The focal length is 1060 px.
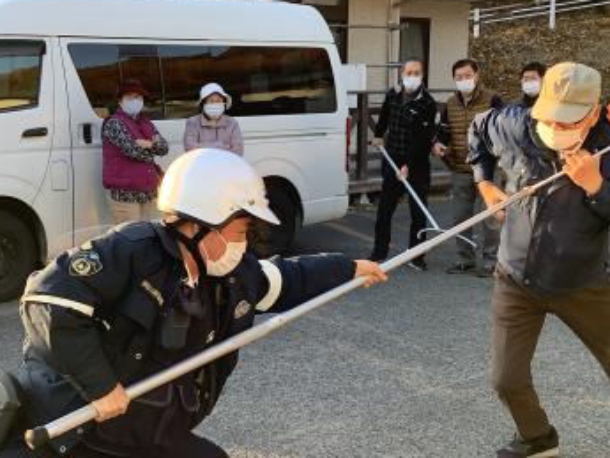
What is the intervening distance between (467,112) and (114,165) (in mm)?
3234

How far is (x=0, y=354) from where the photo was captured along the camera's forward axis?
22.3 ft

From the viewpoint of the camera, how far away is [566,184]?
467cm

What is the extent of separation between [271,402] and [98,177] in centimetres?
356

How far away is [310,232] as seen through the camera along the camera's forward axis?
470 inches

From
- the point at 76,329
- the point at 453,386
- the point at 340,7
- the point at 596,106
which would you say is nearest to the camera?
the point at 76,329

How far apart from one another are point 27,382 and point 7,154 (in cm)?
551

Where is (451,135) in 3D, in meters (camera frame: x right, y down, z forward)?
(1.32, -0.84, 9.68)

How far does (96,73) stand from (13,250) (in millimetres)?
1605

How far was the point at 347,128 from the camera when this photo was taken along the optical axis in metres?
10.5

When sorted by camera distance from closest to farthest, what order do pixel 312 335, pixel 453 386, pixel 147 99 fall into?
pixel 453 386, pixel 312 335, pixel 147 99

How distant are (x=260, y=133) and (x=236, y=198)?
6966mm

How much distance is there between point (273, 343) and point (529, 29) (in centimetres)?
2537

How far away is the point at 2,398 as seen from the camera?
9.35ft

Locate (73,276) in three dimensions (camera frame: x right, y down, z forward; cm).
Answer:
(-62, 13, 283)

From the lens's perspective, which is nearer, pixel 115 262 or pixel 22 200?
pixel 115 262

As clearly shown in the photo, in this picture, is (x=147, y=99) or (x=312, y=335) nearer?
(x=312, y=335)

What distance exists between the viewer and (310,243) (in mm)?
11258

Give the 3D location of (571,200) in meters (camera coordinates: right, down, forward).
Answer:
(1.16, -0.12, 4.66)

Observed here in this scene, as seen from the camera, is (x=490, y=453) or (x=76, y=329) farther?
(x=490, y=453)

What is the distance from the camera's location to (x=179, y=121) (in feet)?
30.4

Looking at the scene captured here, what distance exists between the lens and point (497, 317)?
4.96 metres

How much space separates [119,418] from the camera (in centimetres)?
295
